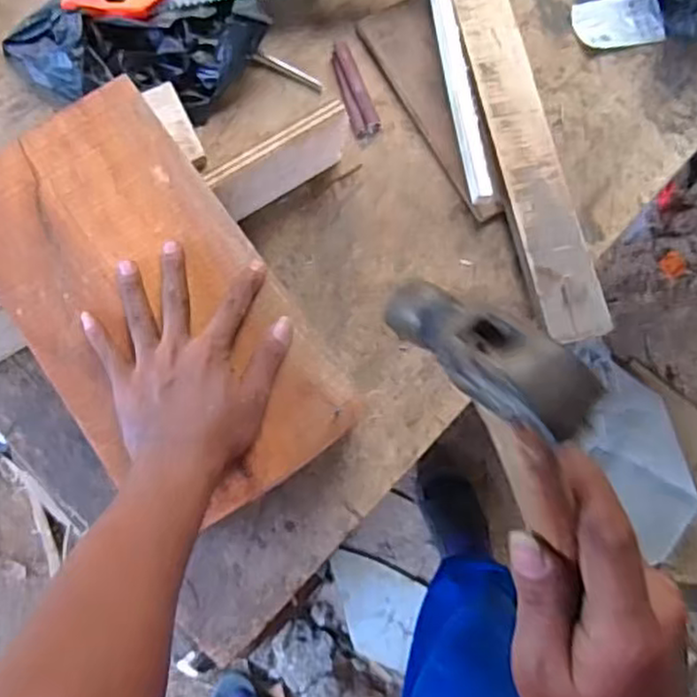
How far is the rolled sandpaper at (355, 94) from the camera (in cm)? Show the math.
Edge pixels: (336, 42), (371, 136)
Physical size ≈ 10.4 cm
Size in pixels = √((371 - 336)² + (136 - 42)²) = 100 px
Focal length ≈ 700 px
Depth = focal length × physical size / size in pixels = 700 × 10.4 / 100 = 72.8 cm
